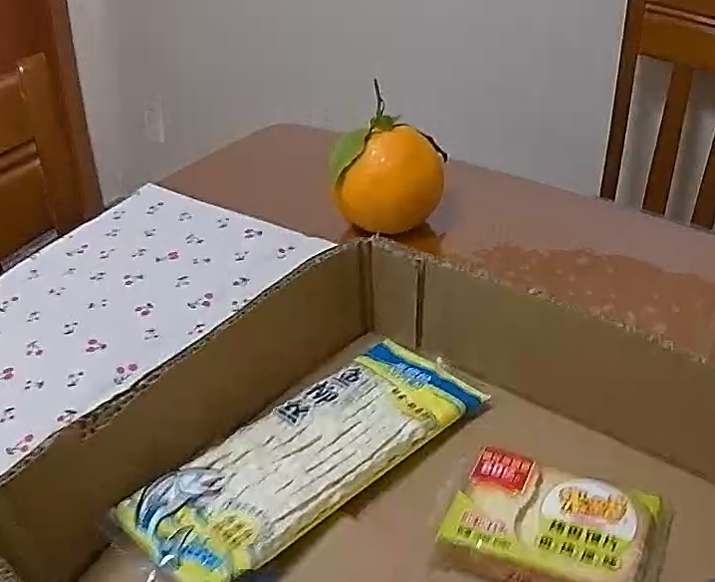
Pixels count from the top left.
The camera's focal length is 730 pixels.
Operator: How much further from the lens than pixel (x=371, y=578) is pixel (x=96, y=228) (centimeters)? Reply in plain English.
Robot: Pixel (x=96, y=228) is farther by 30.7 centimetres.
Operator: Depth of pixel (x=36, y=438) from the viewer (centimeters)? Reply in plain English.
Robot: Pixel (x=36, y=438) sits about 38.8 centimetres away.
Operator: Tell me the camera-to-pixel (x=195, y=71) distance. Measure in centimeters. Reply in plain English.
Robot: About 179.8 centimetres.
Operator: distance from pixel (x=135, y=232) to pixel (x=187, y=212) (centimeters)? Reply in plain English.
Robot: The distance is about 4.5 centimetres.
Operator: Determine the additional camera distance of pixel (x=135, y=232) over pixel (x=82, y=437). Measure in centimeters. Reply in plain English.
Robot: by 29.6 centimetres
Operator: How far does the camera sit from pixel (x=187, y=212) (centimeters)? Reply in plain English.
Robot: Close to 59.4 centimetres.
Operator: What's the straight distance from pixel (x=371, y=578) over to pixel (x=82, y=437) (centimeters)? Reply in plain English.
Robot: My estimate is 13.1 centimetres.
